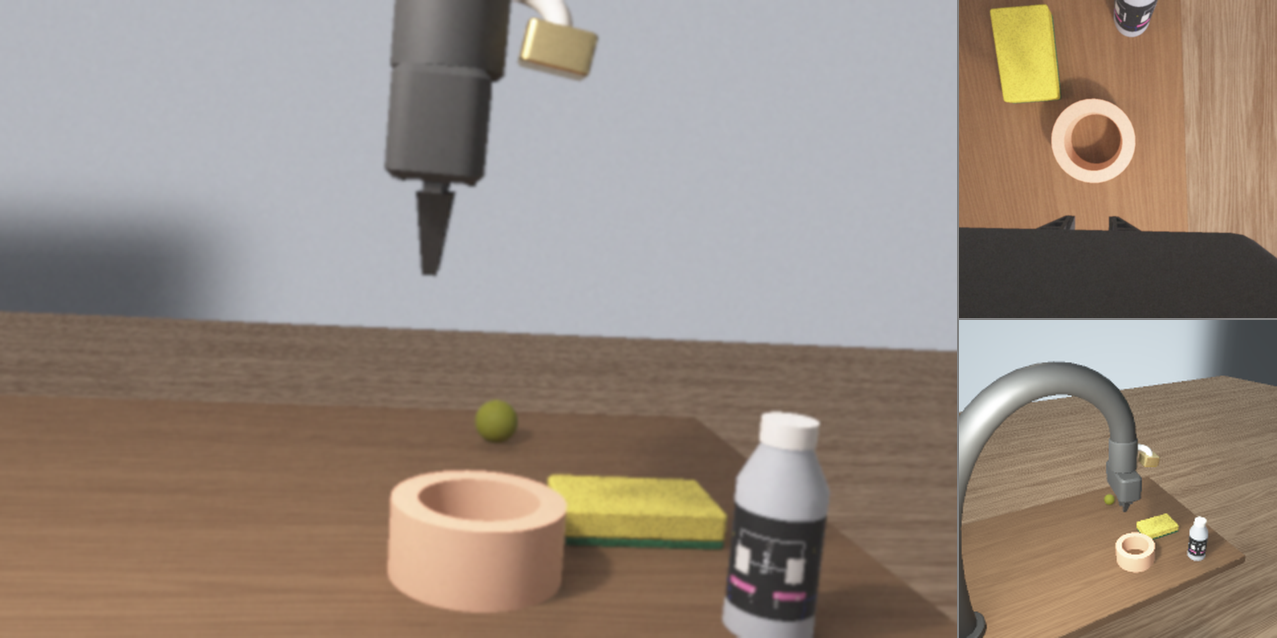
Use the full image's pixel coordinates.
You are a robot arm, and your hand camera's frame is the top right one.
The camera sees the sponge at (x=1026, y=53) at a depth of 250 millimetres.
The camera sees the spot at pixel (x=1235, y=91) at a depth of 901 millimetres.
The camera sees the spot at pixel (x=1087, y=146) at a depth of 301 millimetres.
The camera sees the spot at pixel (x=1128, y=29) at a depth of 256 millimetres.
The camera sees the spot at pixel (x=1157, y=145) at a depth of 306 millimetres.
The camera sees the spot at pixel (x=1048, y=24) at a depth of 245 millimetres.
